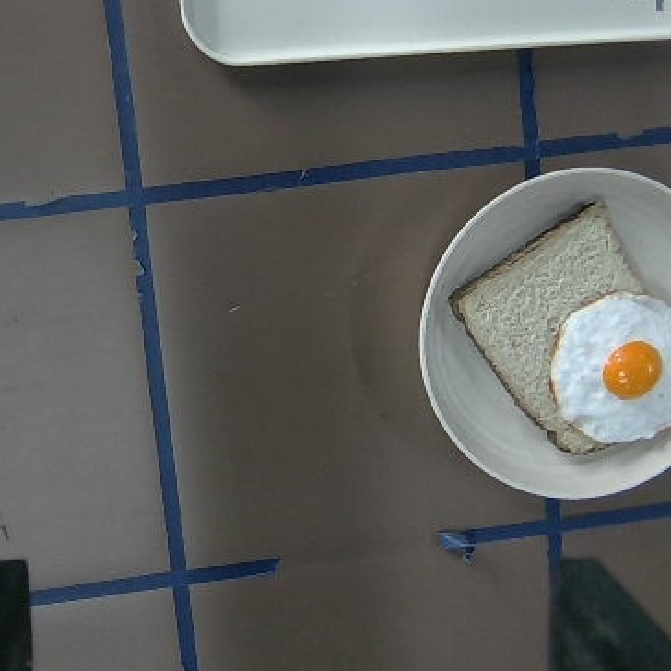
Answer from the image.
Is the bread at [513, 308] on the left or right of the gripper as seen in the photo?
Right.

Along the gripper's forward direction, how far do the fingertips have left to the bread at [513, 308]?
0.351 m.

